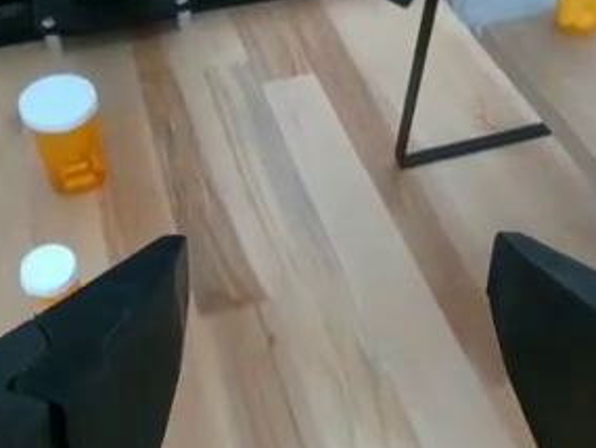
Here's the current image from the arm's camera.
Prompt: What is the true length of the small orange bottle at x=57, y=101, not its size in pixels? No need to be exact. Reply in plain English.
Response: It's about 3 inches long.

